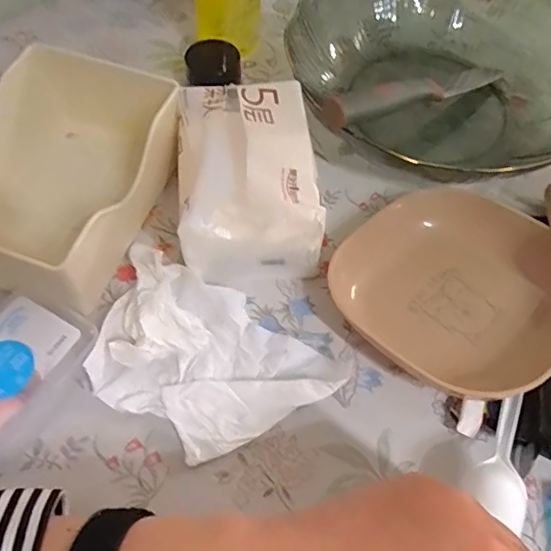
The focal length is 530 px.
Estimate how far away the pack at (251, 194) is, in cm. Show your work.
Edge pixels: (248, 85), (248, 281)
Physical span ≈ 12.9 cm
Apparent span = 281 − 85 = 196 px
Distance from the camera = focal length × physical span / apparent span = 530 × 12.9 / 196 = 34.9 cm
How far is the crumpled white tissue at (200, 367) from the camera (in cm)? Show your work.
Edge pixels: (129, 250), (335, 391)
Physical span ≈ 14.9 cm
Apparent span = √((335 − 129)² + (391 − 250)²) = 250 px
Distance from the camera = focal length × physical span / apparent span = 530 × 14.9 / 250 = 31.6 cm
